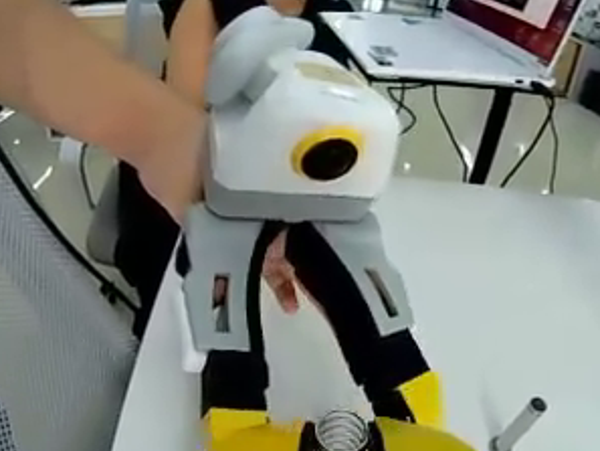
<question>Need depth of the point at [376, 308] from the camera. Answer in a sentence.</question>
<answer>From the lens, the point at [376, 308] is about 7.2 in away.</answer>
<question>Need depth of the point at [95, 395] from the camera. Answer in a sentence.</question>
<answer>From the lens, the point at [95, 395] is about 9.9 in away.</answer>
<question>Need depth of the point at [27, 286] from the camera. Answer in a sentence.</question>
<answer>From the lens, the point at [27, 286] is about 8.7 in away.</answer>
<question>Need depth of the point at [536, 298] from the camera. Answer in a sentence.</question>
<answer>From the lens, the point at [536, 298] is about 15.0 in away.</answer>
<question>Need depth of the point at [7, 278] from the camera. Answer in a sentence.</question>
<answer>From the lens, the point at [7, 278] is about 8.2 in away.</answer>
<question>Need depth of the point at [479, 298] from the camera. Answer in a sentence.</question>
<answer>From the lens, the point at [479, 298] is about 14.8 in away.</answer>
